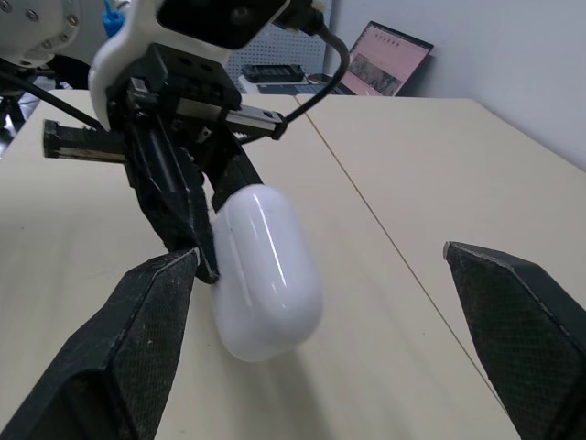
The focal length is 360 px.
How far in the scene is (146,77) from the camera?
0.471 feet

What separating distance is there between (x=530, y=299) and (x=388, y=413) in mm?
177

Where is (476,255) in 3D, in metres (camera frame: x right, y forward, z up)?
(0.045, 0.086, -0.008)

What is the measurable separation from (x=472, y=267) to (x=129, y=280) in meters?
0.079

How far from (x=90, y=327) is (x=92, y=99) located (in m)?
0.133

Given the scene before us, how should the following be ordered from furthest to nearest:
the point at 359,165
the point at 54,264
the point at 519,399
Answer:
the point at 359,165 → the point at 54,264 → the point at 519,399

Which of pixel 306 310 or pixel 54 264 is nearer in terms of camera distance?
pixel 306 310

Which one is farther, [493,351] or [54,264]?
[54,264]

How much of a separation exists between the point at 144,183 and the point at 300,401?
0.513ft

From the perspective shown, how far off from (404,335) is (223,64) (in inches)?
8.43

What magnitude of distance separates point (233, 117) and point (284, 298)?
0.099m

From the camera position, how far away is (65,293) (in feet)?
0.823

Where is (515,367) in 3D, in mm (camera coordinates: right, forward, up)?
(45, 71, -29)

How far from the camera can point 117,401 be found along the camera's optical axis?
58 millimetres

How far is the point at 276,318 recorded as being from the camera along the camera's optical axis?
9.6 cm

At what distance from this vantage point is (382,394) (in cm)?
22.1

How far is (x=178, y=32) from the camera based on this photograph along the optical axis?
0.470 ft

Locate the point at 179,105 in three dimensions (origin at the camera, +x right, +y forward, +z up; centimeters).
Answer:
(-4.6, 14.3, 4.7)

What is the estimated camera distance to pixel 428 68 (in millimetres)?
893

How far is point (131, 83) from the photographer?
142 mm

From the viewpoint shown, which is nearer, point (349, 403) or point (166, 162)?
point (166, 162)

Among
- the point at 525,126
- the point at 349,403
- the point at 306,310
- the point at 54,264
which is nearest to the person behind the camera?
the point at 306,310

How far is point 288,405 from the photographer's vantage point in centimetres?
20.9
